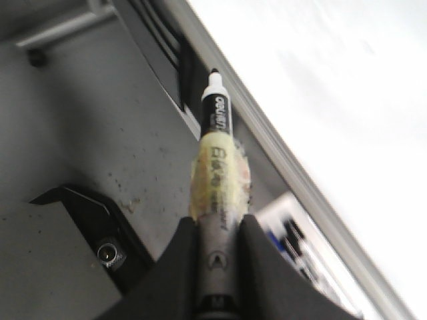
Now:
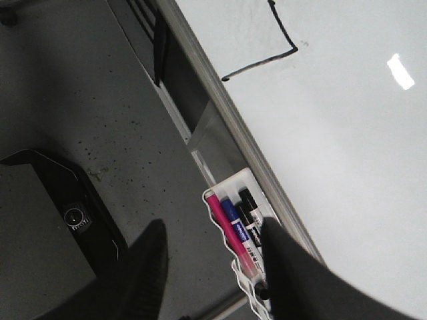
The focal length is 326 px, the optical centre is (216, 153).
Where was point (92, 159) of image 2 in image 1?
[123, 191]
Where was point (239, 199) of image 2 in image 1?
[283, 231]
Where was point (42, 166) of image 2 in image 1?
[74, 202]
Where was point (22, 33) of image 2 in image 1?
[50, 72]
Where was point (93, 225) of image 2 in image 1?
[127, 260]
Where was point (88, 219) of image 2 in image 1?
[122, 254]
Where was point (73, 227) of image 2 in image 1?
[107, 263]
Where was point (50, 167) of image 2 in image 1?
[81, 202]
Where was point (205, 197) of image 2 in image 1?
hidden
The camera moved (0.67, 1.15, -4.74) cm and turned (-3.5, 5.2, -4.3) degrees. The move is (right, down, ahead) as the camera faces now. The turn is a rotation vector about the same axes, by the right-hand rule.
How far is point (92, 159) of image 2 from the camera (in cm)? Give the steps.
Match in image 1: (123, 191)
Lens distortion: small
With the camera's turn undone = (123, 191) rotated by (3.5, -5.2, 4.3) degrees = (89, 163)
Parallax in y = 163 - 159 = 4 px, too small to triangulate
Estimated depth ≈ 110.7 cm
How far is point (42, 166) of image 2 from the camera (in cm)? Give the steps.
Match in image 1: (74, 202)
Lens distortion: small
With the camera's turn undone = (74, 202) rotated by (3.5, -5.2, 4.3) degrees = (36, 171)
Parallax in x = 36 - 42 = -6 px, too small to triangulate
Estimated depth ≈ 94.0 cm
